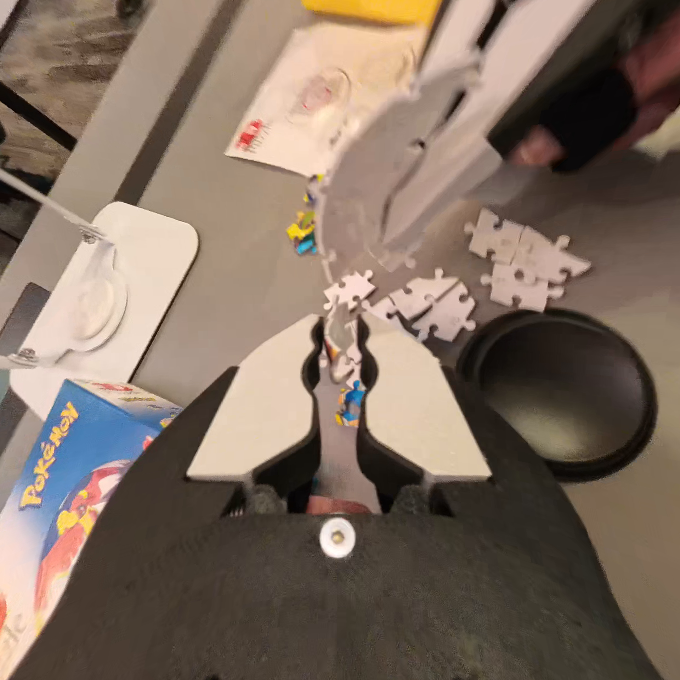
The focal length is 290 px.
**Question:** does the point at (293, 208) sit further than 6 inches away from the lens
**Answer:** yes

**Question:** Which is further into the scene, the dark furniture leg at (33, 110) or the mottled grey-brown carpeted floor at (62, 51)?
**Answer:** the mottled grey-brown carpeted floor

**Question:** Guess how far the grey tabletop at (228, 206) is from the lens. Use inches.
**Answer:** 10.5 inches

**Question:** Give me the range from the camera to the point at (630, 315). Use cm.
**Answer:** 15.2 centimeters

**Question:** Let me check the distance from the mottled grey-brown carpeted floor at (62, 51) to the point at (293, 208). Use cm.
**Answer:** 361.5 centimeters

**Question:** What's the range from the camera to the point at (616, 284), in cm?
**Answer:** 15.6 centimeters

